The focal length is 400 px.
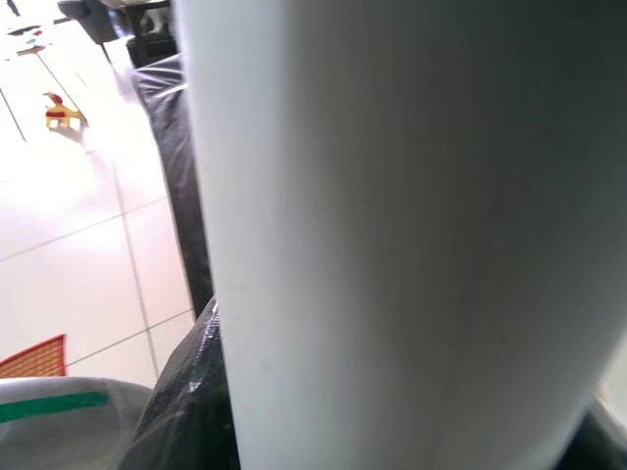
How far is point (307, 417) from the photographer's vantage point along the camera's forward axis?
0.07 m

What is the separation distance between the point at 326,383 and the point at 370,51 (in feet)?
0.16

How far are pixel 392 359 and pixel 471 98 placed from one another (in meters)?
0.04

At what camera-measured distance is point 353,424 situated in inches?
2.54

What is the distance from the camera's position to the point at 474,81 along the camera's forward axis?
0.160 ft

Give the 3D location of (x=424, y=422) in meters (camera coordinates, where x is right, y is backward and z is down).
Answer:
(0.018, -0.063, 0.031)

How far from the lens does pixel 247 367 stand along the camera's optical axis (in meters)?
0.07

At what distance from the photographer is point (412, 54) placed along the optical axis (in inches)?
1.92

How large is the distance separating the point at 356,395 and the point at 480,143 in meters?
0.04

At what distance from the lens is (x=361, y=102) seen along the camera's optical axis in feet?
0.17

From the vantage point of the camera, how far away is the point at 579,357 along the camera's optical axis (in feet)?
0.20

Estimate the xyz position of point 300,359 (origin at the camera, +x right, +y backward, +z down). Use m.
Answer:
(-0.002, -0.063, 0.021)

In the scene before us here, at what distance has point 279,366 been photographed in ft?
0.21

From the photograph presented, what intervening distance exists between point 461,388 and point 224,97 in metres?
0.06

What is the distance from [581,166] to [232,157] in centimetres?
4.9

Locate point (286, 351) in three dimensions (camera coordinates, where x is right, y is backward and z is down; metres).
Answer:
(-0.004, -0.063, 0.019)

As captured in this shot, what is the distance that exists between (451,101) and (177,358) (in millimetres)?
61

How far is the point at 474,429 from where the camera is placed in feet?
0.21
